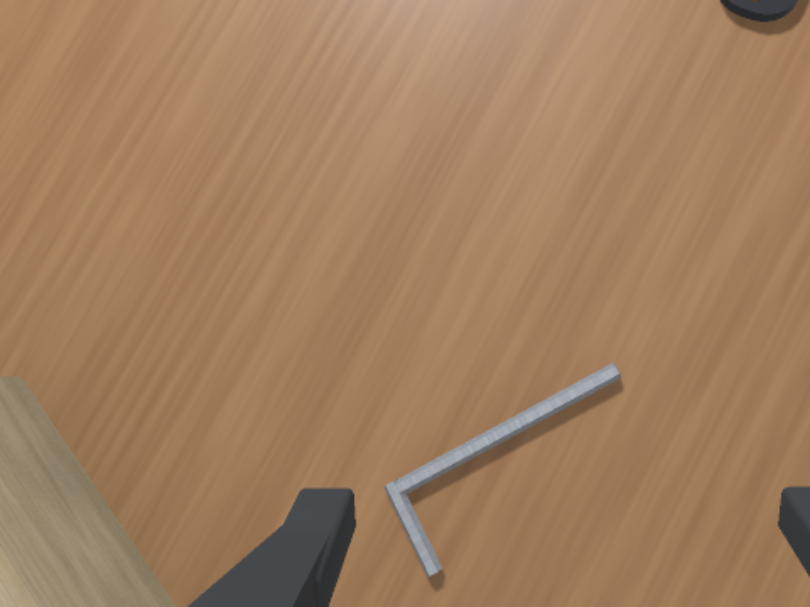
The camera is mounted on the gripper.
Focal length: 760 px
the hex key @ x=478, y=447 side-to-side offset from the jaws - Left: 1.7 cm.
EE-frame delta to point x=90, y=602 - Left: 9.9 cm / down: 4.0 cm / forward: 2.8 cm.
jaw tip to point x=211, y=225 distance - 12.9 cm.
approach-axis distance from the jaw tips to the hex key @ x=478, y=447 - 5.5 cm.
